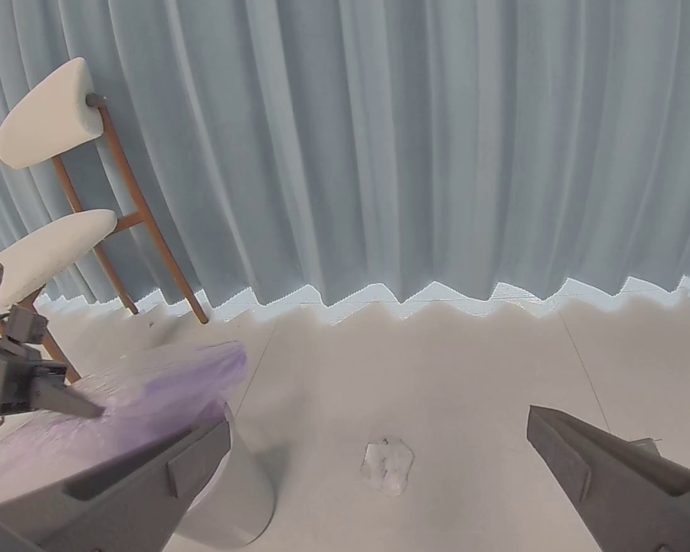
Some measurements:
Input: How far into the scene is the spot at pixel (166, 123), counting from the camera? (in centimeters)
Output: ~72.6 cm
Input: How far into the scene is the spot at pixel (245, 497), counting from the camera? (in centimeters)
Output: ~42.4 cm
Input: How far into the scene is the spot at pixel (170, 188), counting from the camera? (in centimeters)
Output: ~80.2 cm
